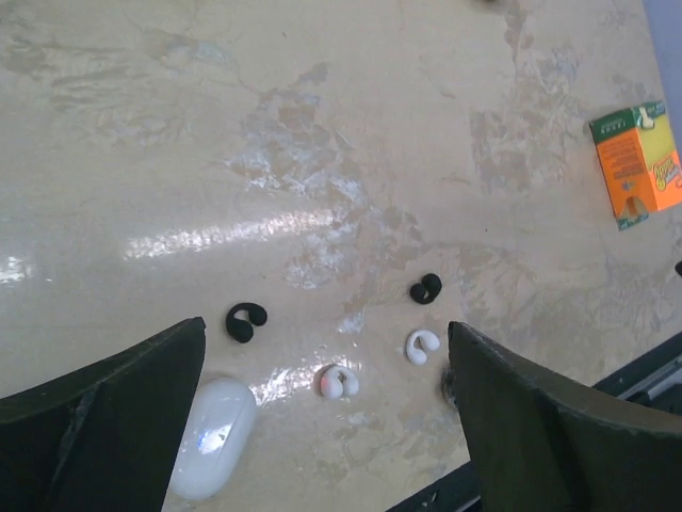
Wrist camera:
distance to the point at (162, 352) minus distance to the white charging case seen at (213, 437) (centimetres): -12.0
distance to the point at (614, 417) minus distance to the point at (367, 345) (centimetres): -24.1
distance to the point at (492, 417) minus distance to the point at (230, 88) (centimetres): -17.9
